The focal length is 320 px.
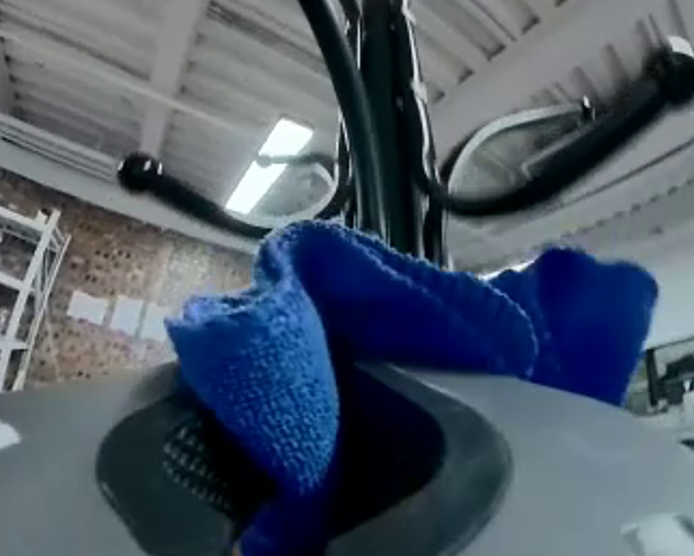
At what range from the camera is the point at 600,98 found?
1.814m

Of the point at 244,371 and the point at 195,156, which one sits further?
the point at 195,156

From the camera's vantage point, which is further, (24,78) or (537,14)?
(24,78)

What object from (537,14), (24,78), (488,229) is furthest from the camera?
(488,229)

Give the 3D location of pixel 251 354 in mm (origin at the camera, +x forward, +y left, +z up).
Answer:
(70, 20, -17)

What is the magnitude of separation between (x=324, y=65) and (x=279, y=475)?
2156mm

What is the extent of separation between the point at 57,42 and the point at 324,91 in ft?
6.823

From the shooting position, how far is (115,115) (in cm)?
217.2

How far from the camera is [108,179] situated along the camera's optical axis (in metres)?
2.475

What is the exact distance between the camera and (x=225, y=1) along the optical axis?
127.6cm

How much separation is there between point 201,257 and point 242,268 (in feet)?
1.456

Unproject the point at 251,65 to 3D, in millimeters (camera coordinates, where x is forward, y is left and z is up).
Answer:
(1742, 620, 1352)

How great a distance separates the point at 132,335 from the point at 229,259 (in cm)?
119.4

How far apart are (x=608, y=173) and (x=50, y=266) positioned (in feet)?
15.419

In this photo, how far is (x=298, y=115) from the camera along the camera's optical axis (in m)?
2.209

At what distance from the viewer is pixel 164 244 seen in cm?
290.5

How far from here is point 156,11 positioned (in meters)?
1.297

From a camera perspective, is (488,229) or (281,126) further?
(488,229)

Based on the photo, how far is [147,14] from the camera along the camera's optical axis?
51.28 inches

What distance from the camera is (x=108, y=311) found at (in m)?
2.518

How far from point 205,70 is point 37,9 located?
1.336 m

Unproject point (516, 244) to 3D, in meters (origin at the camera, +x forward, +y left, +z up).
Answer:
(4.280, -2.312, 0.362)

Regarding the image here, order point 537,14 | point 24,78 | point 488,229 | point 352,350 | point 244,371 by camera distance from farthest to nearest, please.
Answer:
1. point 488,229
2. point 24,78
3. point 537,14
4. point 352,350
5. point 244,371
